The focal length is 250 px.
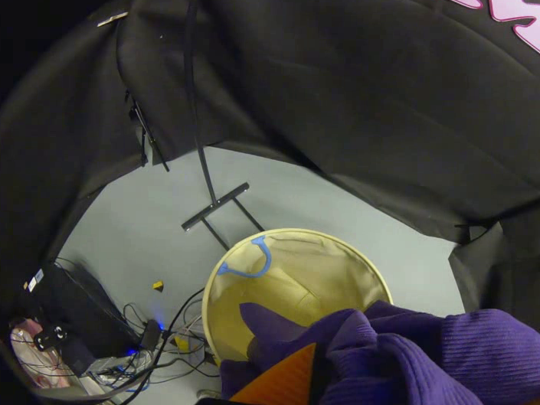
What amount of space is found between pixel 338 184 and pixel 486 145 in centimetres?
54.3

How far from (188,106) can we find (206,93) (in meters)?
0.118

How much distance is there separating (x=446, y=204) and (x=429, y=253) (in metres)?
0.235

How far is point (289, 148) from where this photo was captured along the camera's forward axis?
0.858 metres

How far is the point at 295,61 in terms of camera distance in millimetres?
572

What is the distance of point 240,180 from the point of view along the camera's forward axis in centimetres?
91.4

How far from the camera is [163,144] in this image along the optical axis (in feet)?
3.139

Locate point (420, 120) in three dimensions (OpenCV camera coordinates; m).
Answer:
(0.380, -0.268, 0.535)

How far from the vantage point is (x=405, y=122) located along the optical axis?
1.848 feet

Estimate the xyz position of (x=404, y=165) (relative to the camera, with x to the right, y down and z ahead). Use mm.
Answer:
(405, -142, 667)

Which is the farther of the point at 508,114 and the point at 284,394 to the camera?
the point at 508,114

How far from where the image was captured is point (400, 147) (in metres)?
0.629

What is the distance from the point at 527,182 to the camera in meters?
0.418

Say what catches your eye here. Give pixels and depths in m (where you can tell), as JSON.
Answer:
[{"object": "clothes rack", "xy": [215, 206], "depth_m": 0.846}, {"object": "black box", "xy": [71, 313]}, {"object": "grey floor", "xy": [148, 229], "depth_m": 0.830}, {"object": "round beige hamper", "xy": [301, 275]}, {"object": "purple ribbed sweater", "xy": [408, 390]}]

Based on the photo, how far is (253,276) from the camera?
1.513ft

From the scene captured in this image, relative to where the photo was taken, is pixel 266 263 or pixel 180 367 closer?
pixel 266 263

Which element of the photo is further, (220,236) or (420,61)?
(220,236)

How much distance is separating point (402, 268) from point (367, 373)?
81.5 centimetres
